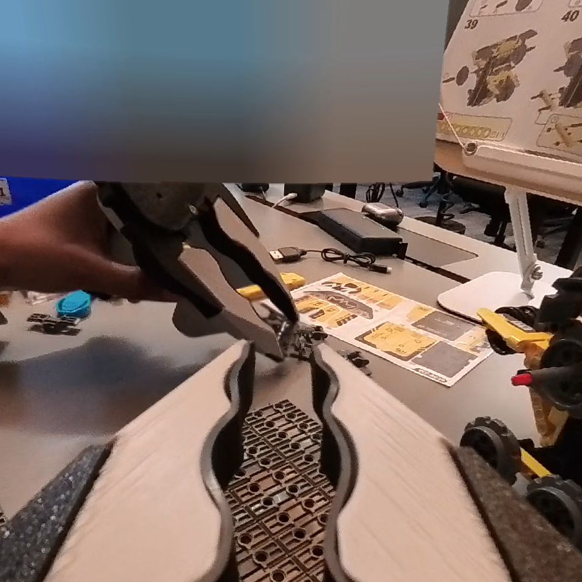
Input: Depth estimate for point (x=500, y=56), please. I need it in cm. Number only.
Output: 47.2
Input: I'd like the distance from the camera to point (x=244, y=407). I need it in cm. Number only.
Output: 12.5
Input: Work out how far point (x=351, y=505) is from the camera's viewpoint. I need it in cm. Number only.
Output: 7.7
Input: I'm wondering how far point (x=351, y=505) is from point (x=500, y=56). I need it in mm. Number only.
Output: 482
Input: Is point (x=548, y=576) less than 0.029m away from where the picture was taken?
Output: No.
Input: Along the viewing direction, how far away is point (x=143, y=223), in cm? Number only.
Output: 29.6
